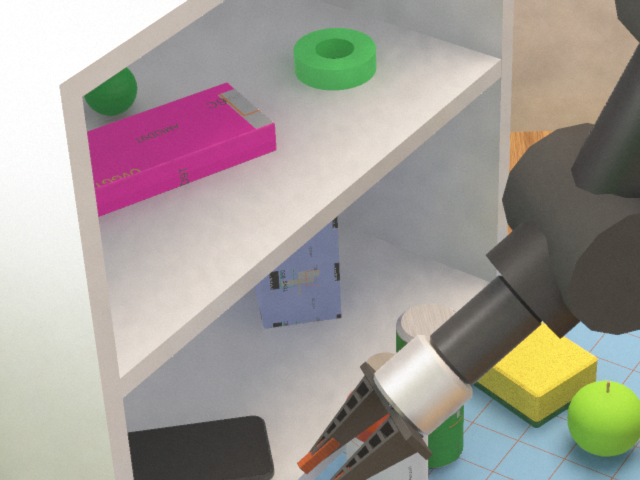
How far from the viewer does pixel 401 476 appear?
4.622ft

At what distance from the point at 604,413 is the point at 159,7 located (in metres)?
0.538

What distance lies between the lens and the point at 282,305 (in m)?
1.592

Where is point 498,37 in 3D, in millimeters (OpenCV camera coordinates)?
(145, -164, 1494)

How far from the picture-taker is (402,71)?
1.494m

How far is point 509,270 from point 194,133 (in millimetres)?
301

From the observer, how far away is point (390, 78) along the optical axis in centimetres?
148.7

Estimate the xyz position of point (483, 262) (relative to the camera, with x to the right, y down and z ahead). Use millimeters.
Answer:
(145, 20, 1638)

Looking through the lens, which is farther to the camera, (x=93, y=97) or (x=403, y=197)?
(x=403, y=197)

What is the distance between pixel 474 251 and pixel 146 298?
1.481ft

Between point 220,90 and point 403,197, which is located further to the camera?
point 403,197

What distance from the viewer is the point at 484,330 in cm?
121.6

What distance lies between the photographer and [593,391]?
1465 millimetres

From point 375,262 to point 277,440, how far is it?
0.249 meters

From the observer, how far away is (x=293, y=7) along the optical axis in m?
1.586

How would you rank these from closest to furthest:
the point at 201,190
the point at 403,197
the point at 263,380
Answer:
the point at 201,190
the point at 263,380
the point at 403,197

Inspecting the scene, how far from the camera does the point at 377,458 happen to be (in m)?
1.220
